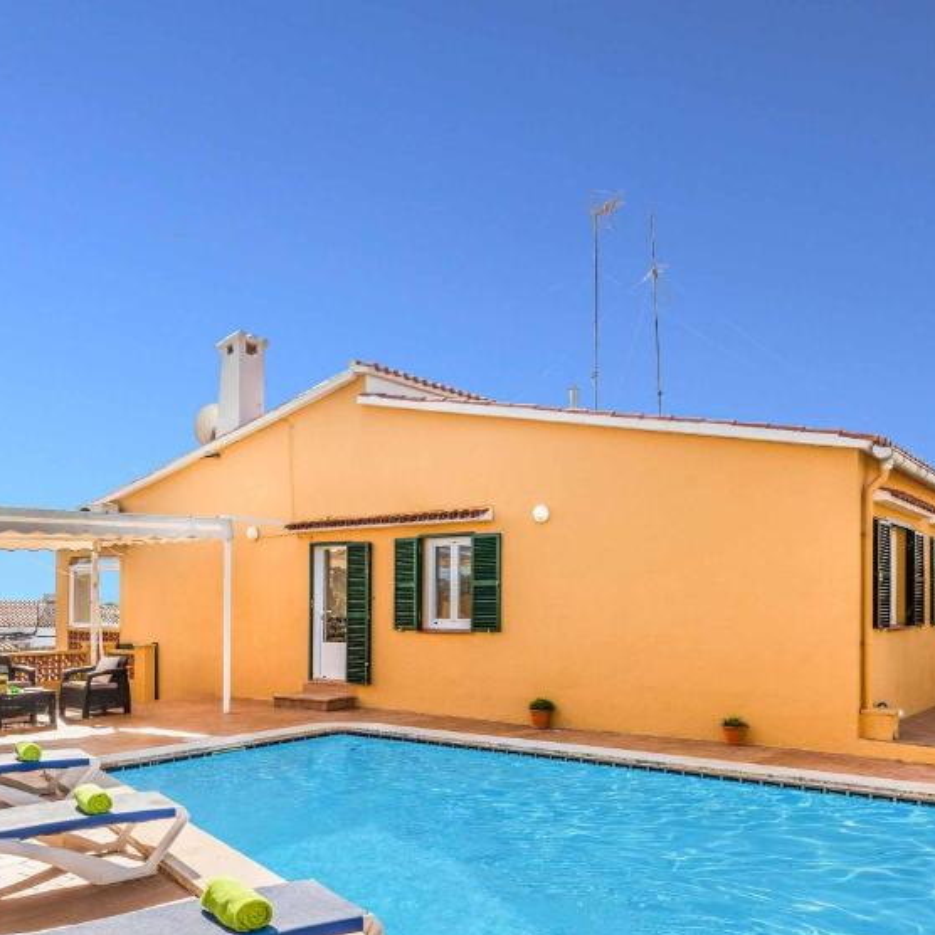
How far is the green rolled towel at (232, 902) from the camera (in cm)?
447.3
